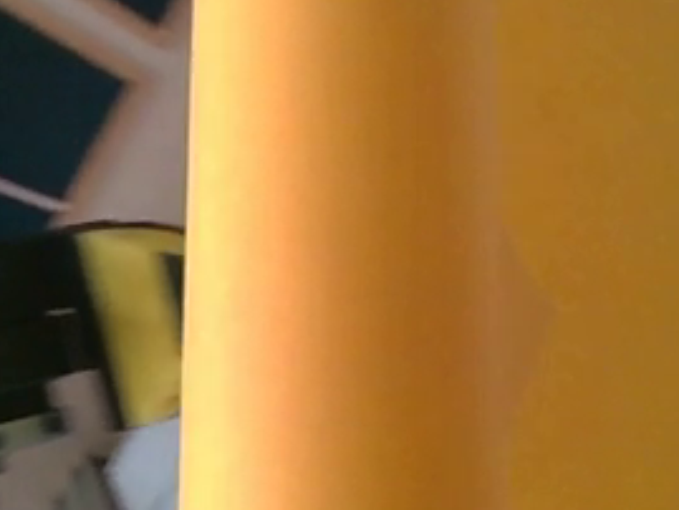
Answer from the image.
**Question:** Distance from camera to pixel (283, 135): does it exceed 40 millimetres?
**Answer:** yes

**Question:** What distance is there between pixel (316, 77) and pixel (283, 135)? Roughly is fine. Spell it out.
**Answer:** four millimetres

**Question:** What is the depth value of pixel (387, 385)? Roughly is fine. Spell it out.
**Answer:** sixty millimetres

**Question:** Looking at this photo, what's the depth of pixel (367, 11)? Roughly is fine. Spell it out.
**Answer:** sixty-six millimetres

**Question:** how about pixel (470, 483), is it farther than 80 millimetres from the camera
**Answer:** no

**Question:** Estimate the distance between the camera and pixel (316, 77). Roughly is fine. Spell it out.
**Answer:** sixty-five millimetres

**Question:** Range to pixel (112, 243)? Roughly is fine. Spell it out.
**Answer:** two hundred seventy-six millimetres

**Question:** Work out how far pixel (82, 291) is from the camera's viewpoint. Roughly is fine. Spell it out.
**Answer:** two hundred ninety millimetres

